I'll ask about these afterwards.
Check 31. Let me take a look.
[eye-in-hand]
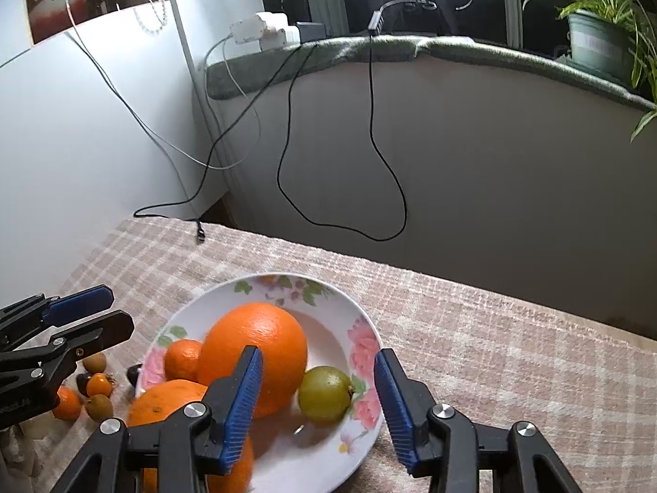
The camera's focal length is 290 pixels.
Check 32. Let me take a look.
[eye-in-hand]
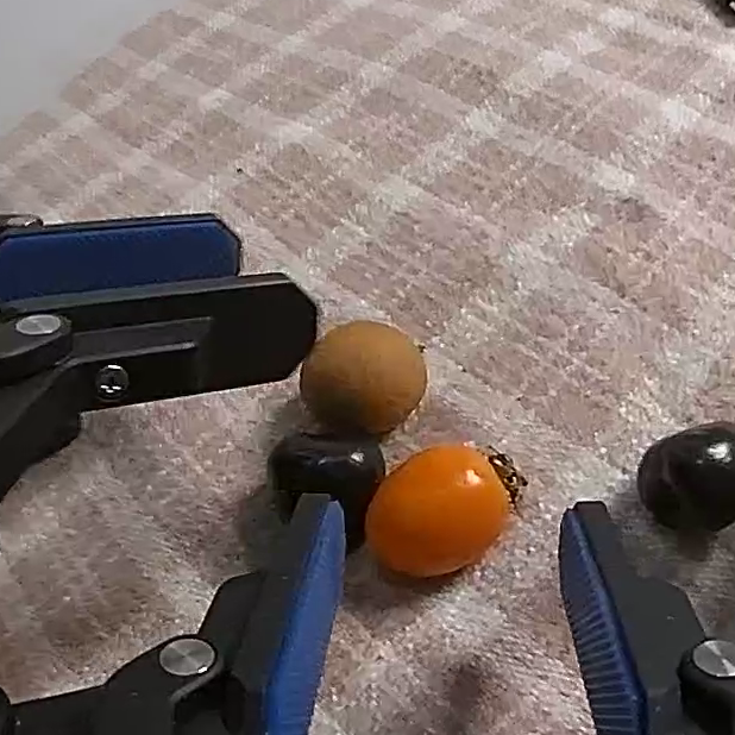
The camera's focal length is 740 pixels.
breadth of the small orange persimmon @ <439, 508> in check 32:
26 millimetres.
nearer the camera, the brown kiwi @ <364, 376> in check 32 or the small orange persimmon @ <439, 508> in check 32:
The small orange persimmon.
